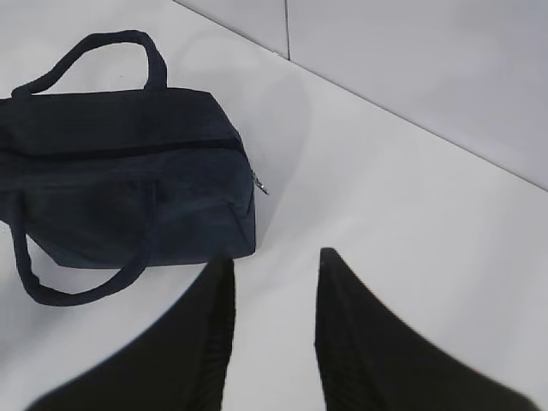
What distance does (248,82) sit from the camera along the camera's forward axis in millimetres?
593

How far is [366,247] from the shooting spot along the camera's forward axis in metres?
0.489

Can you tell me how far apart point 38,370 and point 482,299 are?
0.488 metres

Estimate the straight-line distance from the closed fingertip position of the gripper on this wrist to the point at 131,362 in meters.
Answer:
0.058

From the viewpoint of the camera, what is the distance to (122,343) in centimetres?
46.5

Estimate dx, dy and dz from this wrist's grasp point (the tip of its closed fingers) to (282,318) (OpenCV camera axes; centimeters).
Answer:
(0.8, 11.6, 34.3)

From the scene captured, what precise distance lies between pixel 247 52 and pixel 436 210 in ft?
1.123

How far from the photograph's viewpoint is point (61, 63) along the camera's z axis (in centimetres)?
41.6

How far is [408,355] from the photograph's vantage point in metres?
0.070

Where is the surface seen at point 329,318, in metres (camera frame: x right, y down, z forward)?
(0.012, 0.029, 0.095)

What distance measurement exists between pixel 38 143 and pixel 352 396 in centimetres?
35.1

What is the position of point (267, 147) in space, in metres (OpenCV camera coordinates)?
(-0.011, -0.055, 0.551)

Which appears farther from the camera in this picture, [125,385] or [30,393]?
[30,393]

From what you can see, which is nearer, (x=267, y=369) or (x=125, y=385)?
(x=125, y=385)

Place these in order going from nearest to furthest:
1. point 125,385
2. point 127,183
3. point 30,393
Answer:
point 125,385
point 127,183
point 30,393

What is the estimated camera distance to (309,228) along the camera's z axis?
1.649ft

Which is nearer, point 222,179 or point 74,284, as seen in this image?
point 222,179

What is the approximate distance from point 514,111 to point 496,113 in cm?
2.0

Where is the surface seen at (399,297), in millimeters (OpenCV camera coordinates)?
(136, 119, 465)

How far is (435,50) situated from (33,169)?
38.3 cm

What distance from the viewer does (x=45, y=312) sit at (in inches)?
18.99

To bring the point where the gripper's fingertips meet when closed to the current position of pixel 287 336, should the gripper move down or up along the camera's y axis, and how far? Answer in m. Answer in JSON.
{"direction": "down", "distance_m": 0.133}

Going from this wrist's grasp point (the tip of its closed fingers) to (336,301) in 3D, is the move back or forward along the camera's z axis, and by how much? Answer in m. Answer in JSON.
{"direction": "back", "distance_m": 0.032}

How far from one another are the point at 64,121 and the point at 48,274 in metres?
0.233

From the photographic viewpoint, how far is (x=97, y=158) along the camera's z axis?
13.55 inches

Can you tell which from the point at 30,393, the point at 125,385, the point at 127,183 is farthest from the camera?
the point at 30,393

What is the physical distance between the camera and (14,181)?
0.335 m
